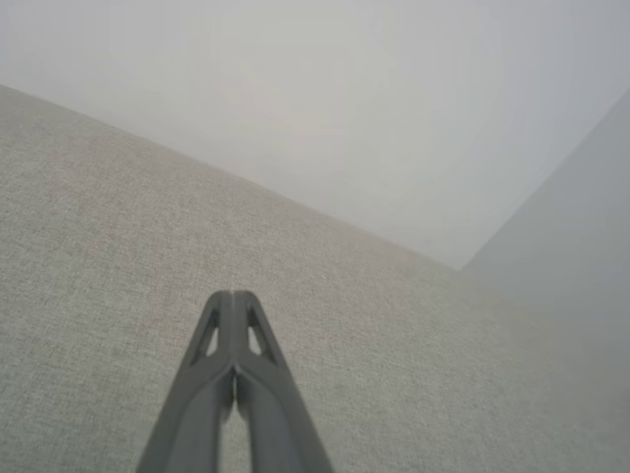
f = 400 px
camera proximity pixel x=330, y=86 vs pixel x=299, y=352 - pixel x=299, y=352
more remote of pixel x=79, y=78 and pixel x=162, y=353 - pixel x=79, y=78
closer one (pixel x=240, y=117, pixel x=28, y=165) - pixel x=28, y=165
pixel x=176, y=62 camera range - 22 in
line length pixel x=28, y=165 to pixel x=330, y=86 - 18 in
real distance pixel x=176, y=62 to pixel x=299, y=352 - 19 in
